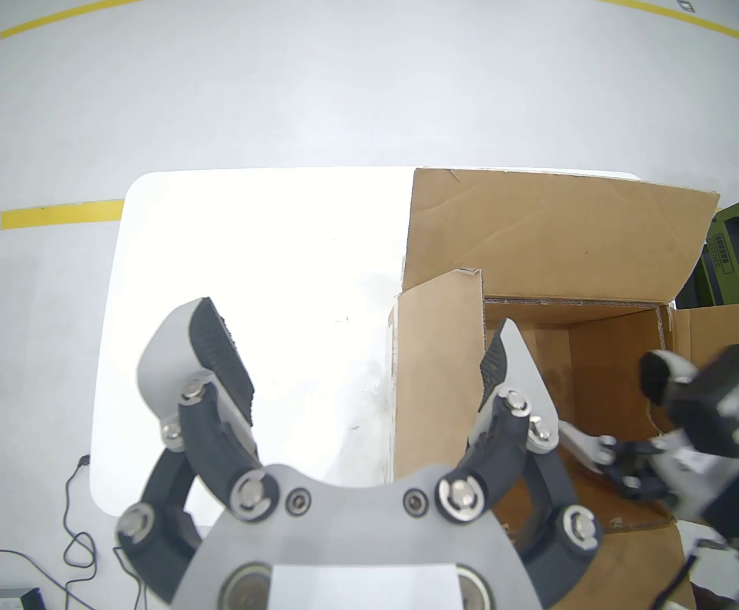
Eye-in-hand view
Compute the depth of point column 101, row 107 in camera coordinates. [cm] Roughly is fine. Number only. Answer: 126
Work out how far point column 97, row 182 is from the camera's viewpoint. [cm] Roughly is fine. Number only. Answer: 118
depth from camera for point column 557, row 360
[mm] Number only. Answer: 427
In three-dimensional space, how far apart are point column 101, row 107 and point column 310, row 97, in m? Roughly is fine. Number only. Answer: 1.08
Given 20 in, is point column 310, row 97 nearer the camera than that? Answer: No
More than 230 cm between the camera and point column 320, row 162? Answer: No
